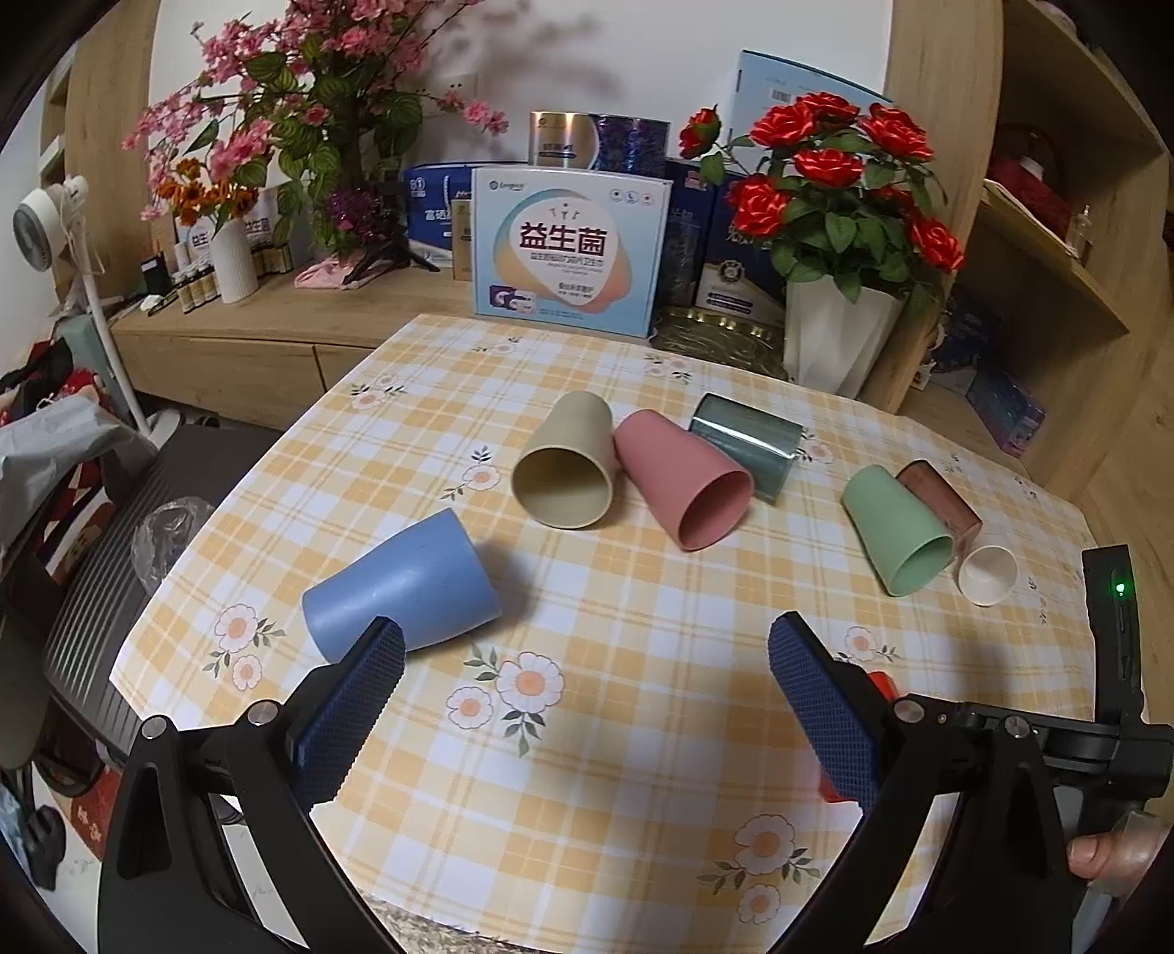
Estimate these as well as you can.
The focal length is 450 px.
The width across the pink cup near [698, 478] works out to sixty-three millimetres.
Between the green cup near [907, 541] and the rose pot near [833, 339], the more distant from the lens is the rose pot.
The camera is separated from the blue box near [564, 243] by five hundred sixty-six millimetres.
